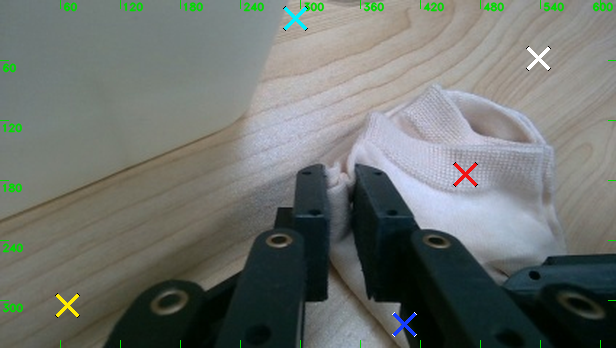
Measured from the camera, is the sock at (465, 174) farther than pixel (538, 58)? No.
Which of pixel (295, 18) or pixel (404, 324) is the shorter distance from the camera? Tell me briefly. Pixel (404, 324) is closest.
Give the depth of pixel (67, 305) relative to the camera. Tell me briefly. It's 8.1 cm away.
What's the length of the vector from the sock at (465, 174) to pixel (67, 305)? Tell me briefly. About 12.3 cm, straight-line.
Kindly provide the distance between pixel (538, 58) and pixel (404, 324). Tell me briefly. It comes to 23.6 cm.
